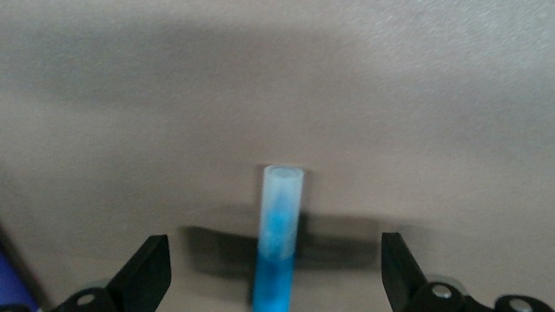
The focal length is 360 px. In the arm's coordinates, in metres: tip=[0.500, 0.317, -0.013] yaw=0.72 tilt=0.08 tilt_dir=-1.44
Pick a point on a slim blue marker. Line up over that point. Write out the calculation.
Slim blue marker: at (277, 257)
Spot straight below the gripper: (276, 239)
Error right in the picture ≈ 0.003 m
Error up in the picture ≈ 0.007 m, ignoring height (the point only appears below the landing spot because of the viewpoint)
Picture right, in the arm's axes = (cos(yaw), sin(yaw)) = (cos(0.72), sin(0.72)) = (0.752, 0.659)
Picture up, in the arm's axes = (-sin(yaw), cos(yaw)) = (-0.659, 0.752)
Move = error right × picture right + error up × picture up = 0.003 × (0.752, 0.659) + 0.007 × (-0.659, 0.752) = (-0.002, 0.007) m
New position = tip + move = (0.500, 0.317) + (-0.002, 0.007) = (0.498, 0.324) m
Distance to move = √((-0.002)² + 0.007²) = 0.007 m
Lined up to begin with (within 0.02 m)? 0.007 < 0.02, so yes
